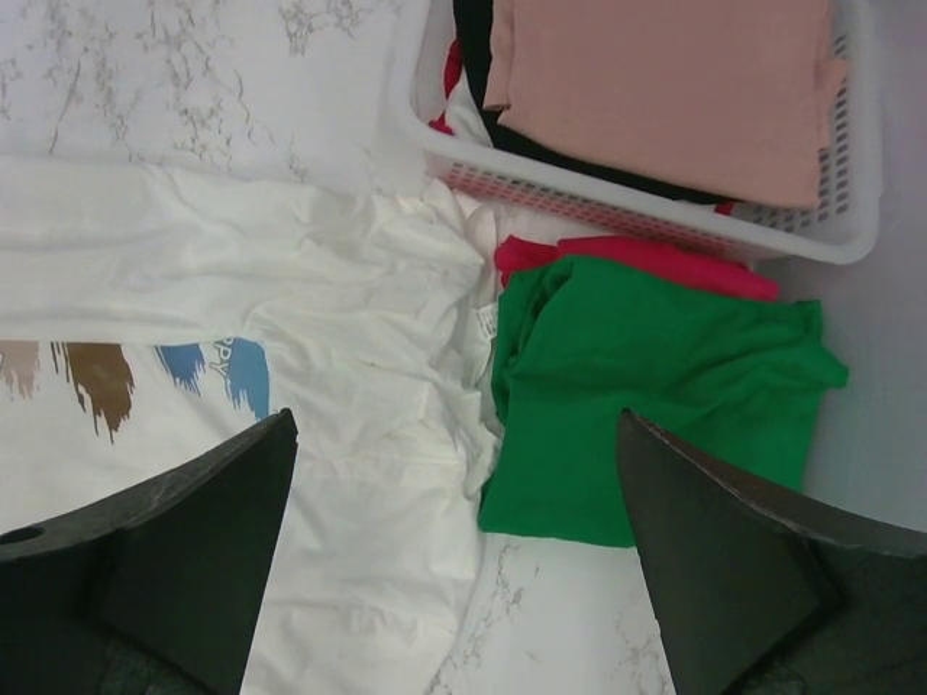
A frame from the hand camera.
In 3D, how far are the fingertips from the white basket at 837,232? Use mm. 384
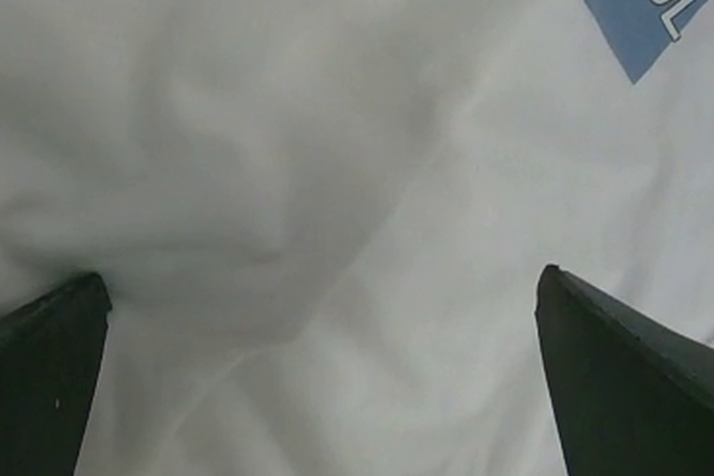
In 3D, how far are the fingertips from the fabric at 281,29? Use mm. 53
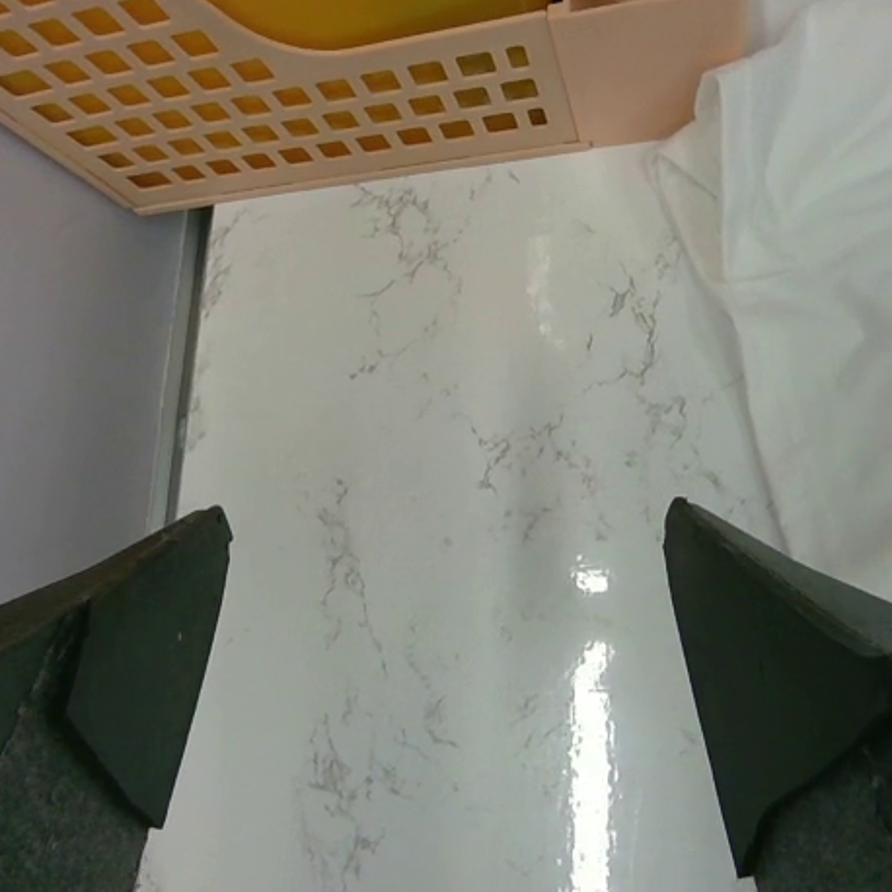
In 3D, how far are the fingertips from the fabric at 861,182? Use mm. 269
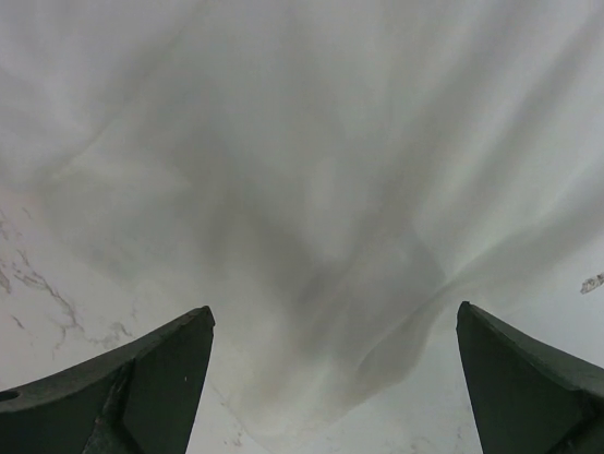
In 3D, how far are the fingertips from the fabric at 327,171? Use mm. 51
